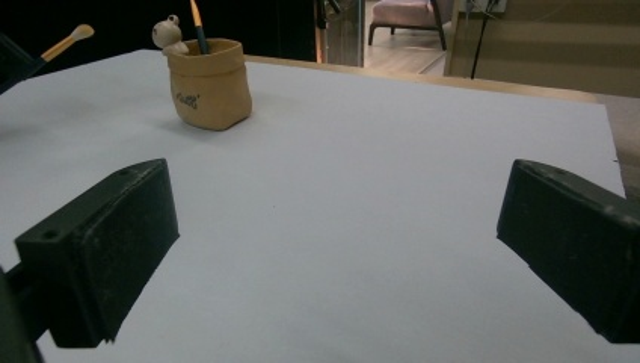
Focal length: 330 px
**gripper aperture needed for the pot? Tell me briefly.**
Around 78 mm across.

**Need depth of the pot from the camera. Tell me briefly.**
313 mm, roughly.

